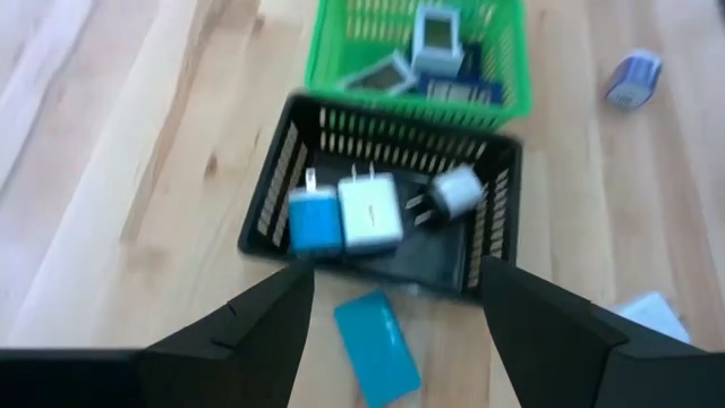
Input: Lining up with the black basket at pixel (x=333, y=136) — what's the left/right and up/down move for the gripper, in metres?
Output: left by 0.034, up by 0.013
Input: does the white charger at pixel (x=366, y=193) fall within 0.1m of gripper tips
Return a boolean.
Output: false
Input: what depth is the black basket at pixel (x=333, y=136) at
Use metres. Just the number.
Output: 0.265
